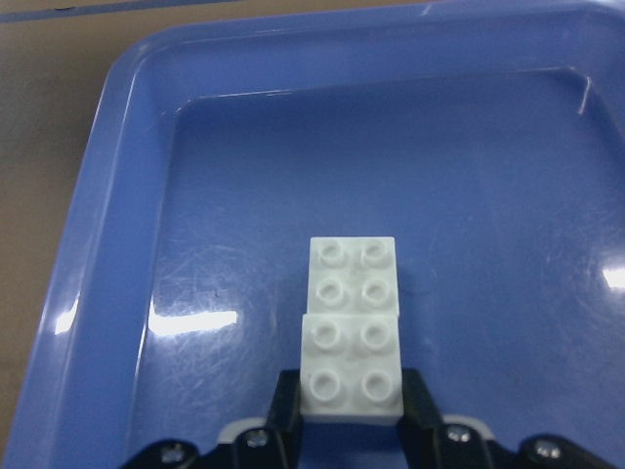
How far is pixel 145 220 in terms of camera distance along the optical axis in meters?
0.203

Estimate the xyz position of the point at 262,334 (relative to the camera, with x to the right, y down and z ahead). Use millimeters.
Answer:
(-20, 39, 177)

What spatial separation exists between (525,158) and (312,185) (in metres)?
0.100

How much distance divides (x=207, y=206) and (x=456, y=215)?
0.112 meters

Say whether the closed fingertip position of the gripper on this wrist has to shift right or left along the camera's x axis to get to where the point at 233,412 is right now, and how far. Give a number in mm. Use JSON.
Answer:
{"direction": "left", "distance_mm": 41}

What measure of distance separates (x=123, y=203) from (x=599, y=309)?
0.637 feet

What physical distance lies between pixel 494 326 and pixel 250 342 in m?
0.093

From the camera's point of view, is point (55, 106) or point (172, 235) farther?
point (55, 106)

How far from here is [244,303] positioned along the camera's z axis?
0.604 feet

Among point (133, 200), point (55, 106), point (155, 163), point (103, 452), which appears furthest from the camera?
point (55, 106)

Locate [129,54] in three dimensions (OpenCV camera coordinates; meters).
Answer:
(-0.092, -0.090, 0.225)

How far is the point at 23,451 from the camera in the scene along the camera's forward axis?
0.132 metres

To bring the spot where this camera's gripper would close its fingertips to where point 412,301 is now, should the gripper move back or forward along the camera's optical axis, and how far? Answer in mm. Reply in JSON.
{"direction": "forward", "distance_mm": 19}

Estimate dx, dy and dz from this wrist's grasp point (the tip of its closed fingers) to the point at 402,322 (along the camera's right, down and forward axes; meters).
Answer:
(0.022, -0.024, 0.015)

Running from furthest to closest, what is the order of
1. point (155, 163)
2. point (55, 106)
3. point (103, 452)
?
point (55, 106)
point (155, 163)
point (103, 452)

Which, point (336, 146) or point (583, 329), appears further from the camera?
point (336, 146)

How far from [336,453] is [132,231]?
12.0cm

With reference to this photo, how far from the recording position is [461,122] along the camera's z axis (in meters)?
0.226

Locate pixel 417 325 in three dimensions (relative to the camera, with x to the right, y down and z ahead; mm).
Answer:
(39, 35, 174)

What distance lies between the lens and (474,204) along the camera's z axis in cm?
20.1

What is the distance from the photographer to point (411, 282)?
18.4 centimetres

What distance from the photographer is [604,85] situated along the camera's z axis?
0.734 feet

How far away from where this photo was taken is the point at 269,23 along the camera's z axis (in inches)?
8.94

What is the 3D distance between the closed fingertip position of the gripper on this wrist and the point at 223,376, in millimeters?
47

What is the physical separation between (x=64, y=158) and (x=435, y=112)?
0.191 meters

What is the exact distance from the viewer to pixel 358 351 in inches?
5.80
